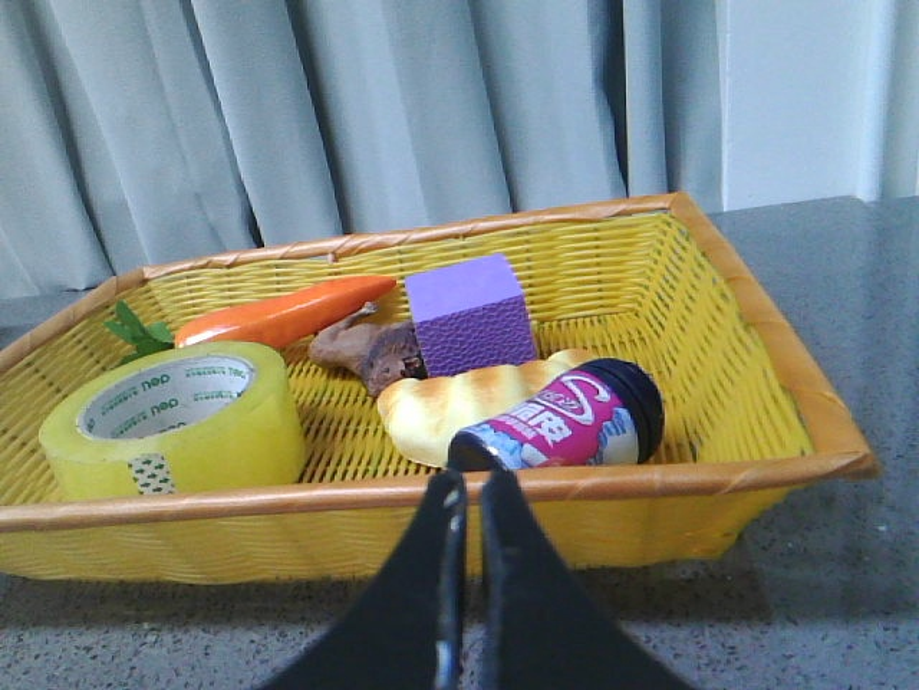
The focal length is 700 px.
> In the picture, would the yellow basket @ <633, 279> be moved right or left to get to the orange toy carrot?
left
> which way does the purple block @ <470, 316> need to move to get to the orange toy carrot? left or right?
left
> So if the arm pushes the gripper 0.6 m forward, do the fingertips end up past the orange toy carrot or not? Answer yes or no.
yes
